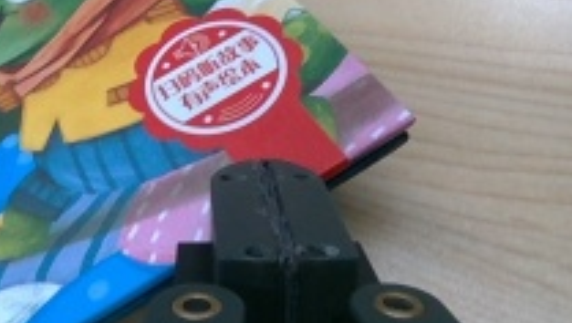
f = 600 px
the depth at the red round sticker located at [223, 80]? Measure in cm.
12.1 cm
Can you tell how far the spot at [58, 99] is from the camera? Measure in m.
0.119 m
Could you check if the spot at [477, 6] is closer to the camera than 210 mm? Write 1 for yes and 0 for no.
1
